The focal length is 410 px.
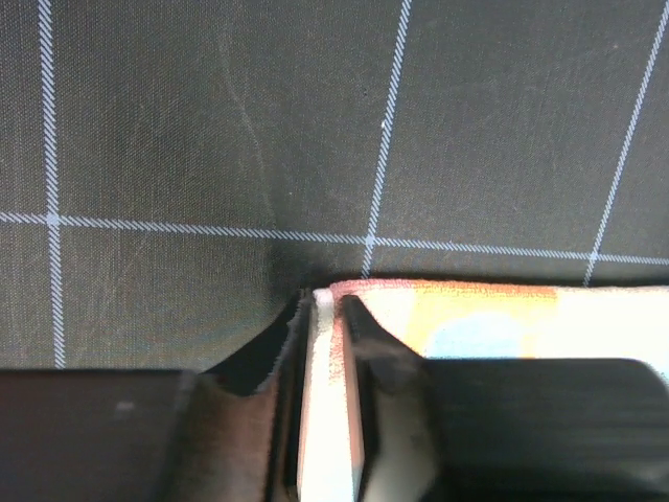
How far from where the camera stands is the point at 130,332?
0.465 ft

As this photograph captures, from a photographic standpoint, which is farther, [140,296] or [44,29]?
[140,296]

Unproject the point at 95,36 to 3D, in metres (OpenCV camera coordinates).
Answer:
(-0.069, -0.062, 0.116)

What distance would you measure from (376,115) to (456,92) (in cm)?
3.0

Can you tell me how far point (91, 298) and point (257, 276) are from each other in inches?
2.17

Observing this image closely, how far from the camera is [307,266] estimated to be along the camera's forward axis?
0.150 meters

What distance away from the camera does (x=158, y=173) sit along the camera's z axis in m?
0.130

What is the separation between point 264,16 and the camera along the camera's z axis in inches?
4.91

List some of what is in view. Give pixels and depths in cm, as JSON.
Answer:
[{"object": "patchwork towel", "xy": [502, 319], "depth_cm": 17.0}]

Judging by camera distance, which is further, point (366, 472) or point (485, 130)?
point (485, 130)

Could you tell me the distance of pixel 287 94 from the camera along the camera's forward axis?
13.2cm

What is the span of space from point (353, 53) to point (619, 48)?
10.5cm

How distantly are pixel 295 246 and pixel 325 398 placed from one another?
0.063 m

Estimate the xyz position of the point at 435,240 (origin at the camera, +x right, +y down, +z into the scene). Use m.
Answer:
(0.039, -0.005, 0.159)

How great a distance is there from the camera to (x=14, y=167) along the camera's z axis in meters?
0.120

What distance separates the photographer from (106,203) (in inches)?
5.07

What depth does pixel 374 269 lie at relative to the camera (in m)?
0.156

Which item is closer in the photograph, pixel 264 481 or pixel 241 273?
pixel 264 481
